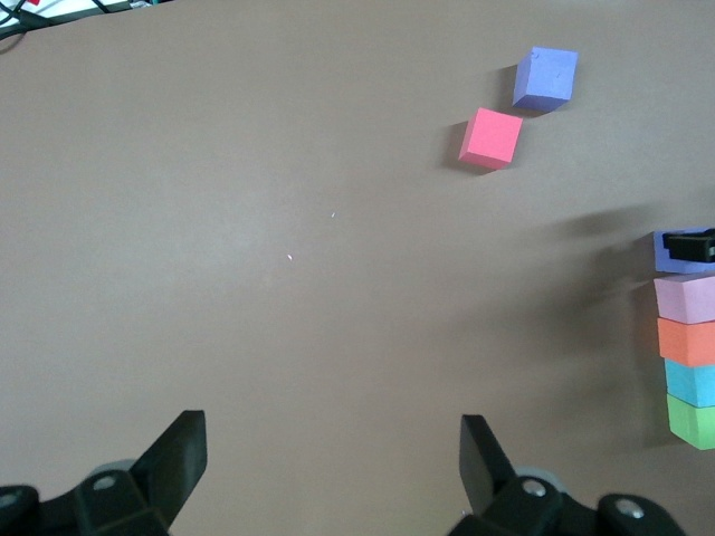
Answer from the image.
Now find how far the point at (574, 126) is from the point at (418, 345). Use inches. It comes to 15.5 in.
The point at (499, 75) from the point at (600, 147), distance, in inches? It's about 7.2 in.
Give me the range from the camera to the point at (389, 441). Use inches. Roughly 26.2 in from the viewpoint.
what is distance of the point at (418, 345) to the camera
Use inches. I'd say 25.8 in.
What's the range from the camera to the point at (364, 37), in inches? Roughly 24.5 in from the viewpoint.
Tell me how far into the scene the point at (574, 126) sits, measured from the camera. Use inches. Estimated at 24.7 in.
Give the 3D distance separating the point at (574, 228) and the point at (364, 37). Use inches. Best guess: 16.3 in.
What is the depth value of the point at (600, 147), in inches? The point at (600, 147) sits about 24.8 in away.
